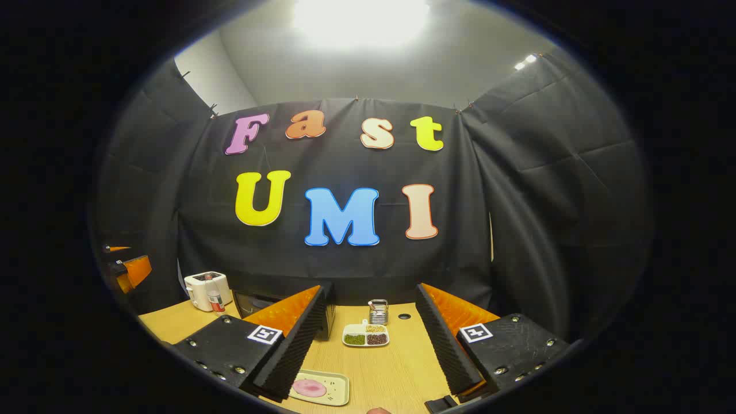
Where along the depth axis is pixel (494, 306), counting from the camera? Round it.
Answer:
28 inches
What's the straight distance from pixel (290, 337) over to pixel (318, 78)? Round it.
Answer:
99 inches
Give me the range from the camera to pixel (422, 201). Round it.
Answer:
34 inches
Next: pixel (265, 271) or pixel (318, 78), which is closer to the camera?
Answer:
pixel (265, 271)
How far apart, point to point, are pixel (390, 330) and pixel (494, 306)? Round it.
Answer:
24 inches
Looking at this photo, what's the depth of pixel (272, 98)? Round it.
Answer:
72 inches
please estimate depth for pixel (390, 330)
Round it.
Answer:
22 inches
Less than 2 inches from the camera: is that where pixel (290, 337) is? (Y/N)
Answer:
N
